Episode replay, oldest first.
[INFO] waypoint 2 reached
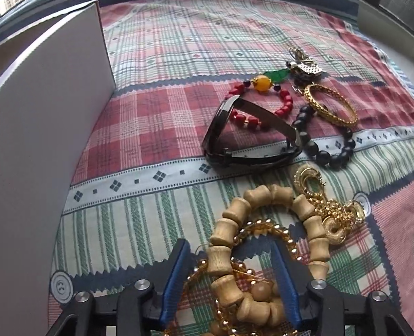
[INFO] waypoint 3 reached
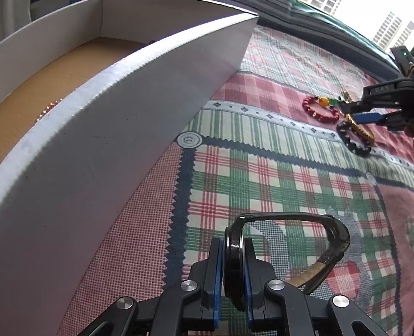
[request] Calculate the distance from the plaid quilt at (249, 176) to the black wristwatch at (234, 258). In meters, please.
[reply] Approximately 0.105 meters.
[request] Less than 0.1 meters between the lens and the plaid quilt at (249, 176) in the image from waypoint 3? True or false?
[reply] False.
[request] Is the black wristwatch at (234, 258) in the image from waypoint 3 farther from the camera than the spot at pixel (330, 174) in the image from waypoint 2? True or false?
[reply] False.
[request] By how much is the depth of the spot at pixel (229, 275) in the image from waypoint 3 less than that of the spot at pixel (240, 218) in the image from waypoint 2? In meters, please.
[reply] 0.030 meters.
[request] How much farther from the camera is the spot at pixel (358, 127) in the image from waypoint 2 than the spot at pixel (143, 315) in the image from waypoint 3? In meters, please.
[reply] 0.125 meters.
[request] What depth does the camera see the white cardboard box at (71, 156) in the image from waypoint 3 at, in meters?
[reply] Approximately 0.073 meters.
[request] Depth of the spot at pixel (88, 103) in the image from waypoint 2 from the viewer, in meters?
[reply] Approximately 0.151 meters.
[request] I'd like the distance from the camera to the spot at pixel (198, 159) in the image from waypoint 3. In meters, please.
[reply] Approximately 0.186 meters.
